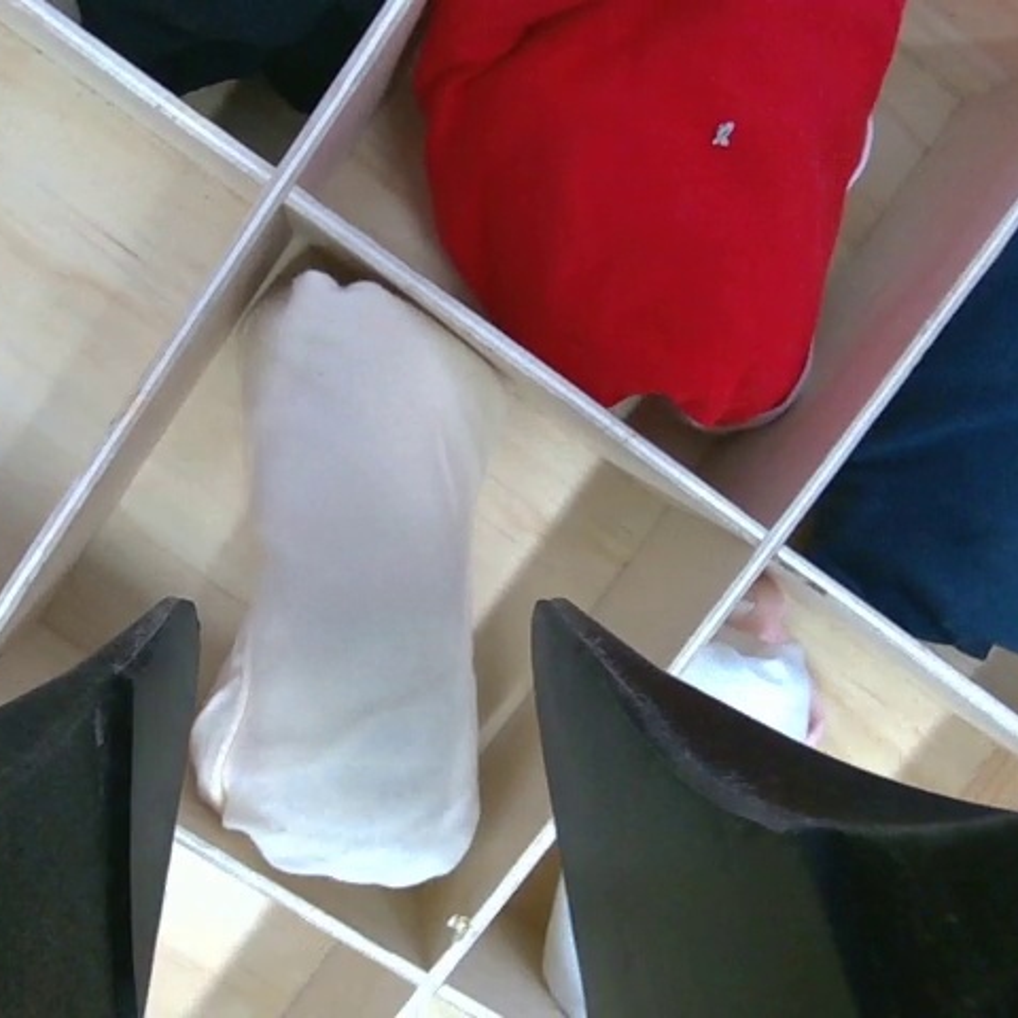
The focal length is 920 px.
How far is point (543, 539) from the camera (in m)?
0.22
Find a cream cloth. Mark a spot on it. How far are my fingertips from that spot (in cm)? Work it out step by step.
Where the fingertips would meet: at (366, 619), depth ≈ 15.0 cm
Cream cloth: at (336, 722), depth ≈ 17.0 cm
Ahead = object depth - fingertip depth = 17.0 - 15.0 = 2.0 cm
Right of the fingertips ≈ -0.6 cm
Down from the fingertips ≈ 2.1 cm
Total distance = √(ahead² + right² + down²) = √(2.0² + (-0.6)² + 2.1²) = 3.0 cm
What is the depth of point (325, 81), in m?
0.17
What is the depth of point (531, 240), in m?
0.17
